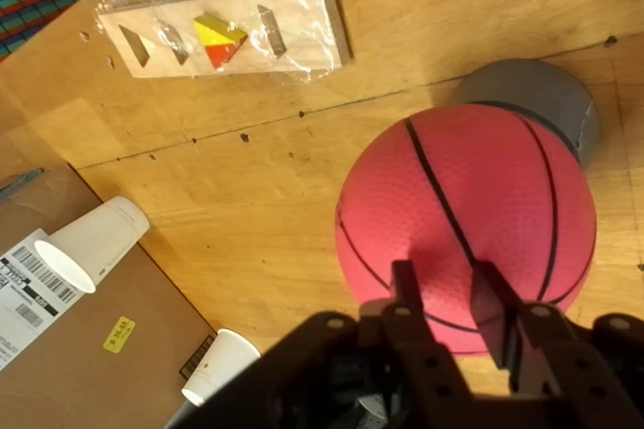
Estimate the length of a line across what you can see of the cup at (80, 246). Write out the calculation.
True span ≈ 12.6 cm
Edge pixels: (58, 274), (123, 197)
Apparent span = √((123 - 58)² + (274 - 197)²) = 101 px
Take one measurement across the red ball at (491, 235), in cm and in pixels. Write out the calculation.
True span ≈ 10.0 cm
Edge pixels: (356, 162), (581, 285)
Apparent span = √((581 - 356)² + (285 - 162)²) = 256 px
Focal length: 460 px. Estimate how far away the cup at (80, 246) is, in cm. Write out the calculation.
Distance = focal length × true span / apparent span = 460 × 12.6 / 101 = 57.4 cm
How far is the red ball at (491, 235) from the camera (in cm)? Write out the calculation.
Distance = focal length × true span / apparent span = 460 × 10.0 / 256 = 18.0 cm
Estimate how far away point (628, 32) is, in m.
0.220
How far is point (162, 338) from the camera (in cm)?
71.2
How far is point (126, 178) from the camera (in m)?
0.569
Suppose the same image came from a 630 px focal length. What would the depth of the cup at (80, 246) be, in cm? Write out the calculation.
Distance = focal length × true span / apparent span = 630 × 12.6 / 101 = 78.6 cm
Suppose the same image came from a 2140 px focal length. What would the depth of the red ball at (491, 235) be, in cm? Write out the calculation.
Distance = focal length × true span / apparent span = 2140 × 10.0 / 256 = 83.6 cm
